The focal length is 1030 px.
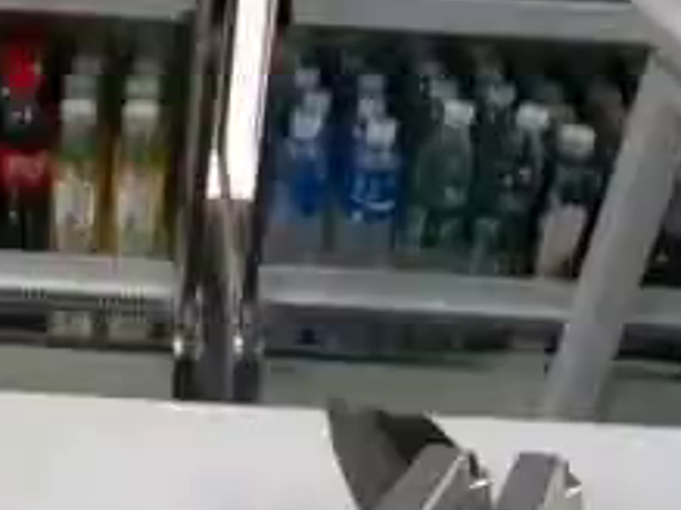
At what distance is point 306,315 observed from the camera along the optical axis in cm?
118.4

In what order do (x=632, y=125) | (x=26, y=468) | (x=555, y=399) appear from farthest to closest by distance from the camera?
1. (x=555, y=399)
2. (x=632, y=125)
3. (x=26, y=468)

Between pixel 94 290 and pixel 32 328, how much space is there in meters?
0.084

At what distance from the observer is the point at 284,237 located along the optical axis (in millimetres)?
1188

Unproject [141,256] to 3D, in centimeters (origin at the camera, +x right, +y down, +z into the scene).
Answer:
(-23.3, 0.2, 118.4)

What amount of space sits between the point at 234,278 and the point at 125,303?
0.448 feet

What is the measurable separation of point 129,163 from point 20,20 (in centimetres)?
24.9

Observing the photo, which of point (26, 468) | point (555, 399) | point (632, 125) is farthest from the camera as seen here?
point (555, 399)

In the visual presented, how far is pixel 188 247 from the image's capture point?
1159 millimetres

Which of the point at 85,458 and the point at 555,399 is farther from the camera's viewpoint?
the point at 555,399

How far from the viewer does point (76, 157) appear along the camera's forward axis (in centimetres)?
111.2

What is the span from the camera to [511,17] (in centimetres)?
108.2

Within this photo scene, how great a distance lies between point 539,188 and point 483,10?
9.38 inches

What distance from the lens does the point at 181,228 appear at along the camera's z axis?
45.68 inches

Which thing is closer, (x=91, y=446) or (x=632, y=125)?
(x=91, y=446)

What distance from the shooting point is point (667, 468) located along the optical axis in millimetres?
401

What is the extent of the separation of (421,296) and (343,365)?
12.1cm

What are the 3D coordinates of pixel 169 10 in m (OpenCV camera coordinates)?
(-0.177, -0.251, 1.045)

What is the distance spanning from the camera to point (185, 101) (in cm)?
117.2

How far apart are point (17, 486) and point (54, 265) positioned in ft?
2.788

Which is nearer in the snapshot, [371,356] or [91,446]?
[91,446]

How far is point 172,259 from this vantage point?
1201 millimetres

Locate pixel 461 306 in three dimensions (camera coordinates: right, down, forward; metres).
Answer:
(0.128, 0.057, 1.215)
